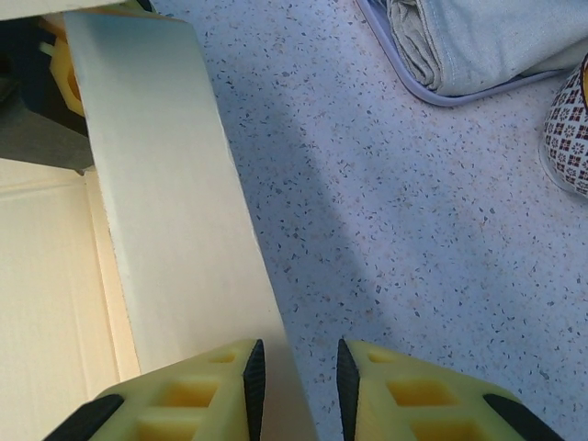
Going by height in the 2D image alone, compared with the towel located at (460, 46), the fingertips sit lower.
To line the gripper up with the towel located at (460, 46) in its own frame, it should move 11.3 cm right and 7.4 cm up.
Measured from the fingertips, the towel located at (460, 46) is 25.1 cm away.
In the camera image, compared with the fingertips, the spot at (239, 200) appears higher.
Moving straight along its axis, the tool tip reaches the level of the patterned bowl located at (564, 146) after 16.0 cm.
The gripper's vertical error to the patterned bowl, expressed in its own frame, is 1.6 cm up.
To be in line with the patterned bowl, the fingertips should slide 17.1 cm right.
